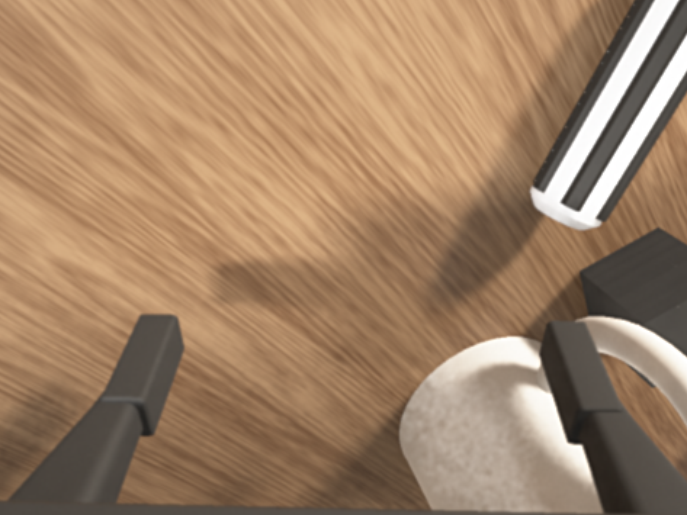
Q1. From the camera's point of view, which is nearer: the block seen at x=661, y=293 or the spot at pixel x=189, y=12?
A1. spot at pixel x=189, y=12

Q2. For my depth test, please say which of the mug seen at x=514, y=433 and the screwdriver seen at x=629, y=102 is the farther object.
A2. mug

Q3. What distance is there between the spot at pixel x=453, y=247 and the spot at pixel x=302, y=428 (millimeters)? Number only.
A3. 78

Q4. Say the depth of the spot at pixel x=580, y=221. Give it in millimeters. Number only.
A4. 162

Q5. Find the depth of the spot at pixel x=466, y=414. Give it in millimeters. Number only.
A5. 187

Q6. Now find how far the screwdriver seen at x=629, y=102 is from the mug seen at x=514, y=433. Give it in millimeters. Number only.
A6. 95

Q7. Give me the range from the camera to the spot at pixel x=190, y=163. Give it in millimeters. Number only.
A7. 146

